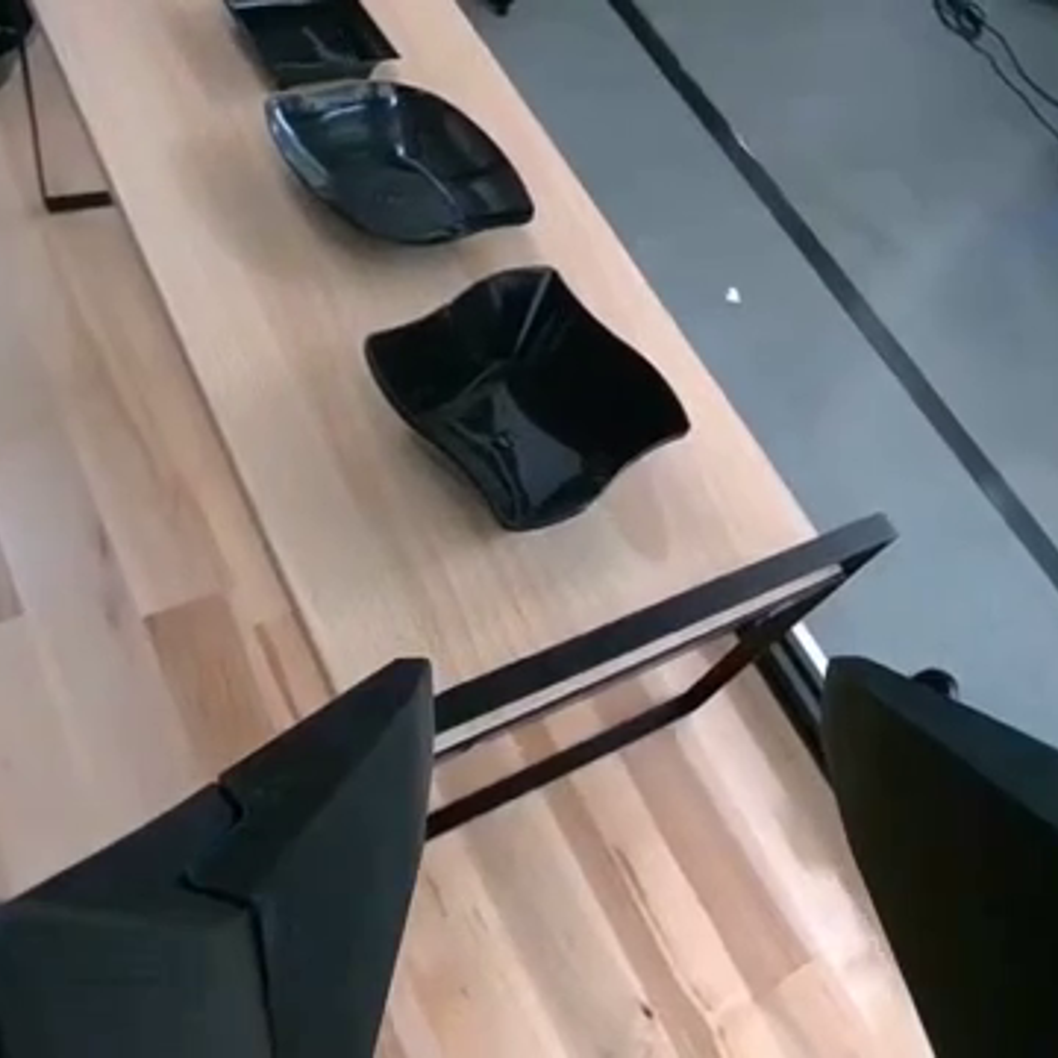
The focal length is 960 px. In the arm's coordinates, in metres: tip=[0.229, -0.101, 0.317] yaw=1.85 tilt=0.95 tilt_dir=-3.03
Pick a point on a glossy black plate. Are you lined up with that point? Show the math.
Glossy black plate: at (518, 383)
Where the gripper would land, going straight down: (384, 1009)
Gap right in the image ≈ 0.014 m
Gap up in the image ≈ 0.191 m
Image right, in the arm's axes = (cos(yaw), sin(yaw)) = (cos(1.85), sin(1.85)) = (-0.276, 0.961)
Image up, in the arm's axes = (-sin(yaw), cos(yaw)) = (-0.961, -0.276)
Move = gap right * image right + gap up * image up = 0.014 * (-0.276, 0.961) + 0.191 * (-0.961, -0.276) = (-0.187, -0.039) m
New position = tip + move = (0.229, -0.101) + (-0.187, -0.039) = (0.042, -0.140) m
Distance to move = sqrt((-0.187)^2 + (-0.039)^2) = 0.191 m
Lined up (within 0.02 m)? 0.191 >= 0.02, so no
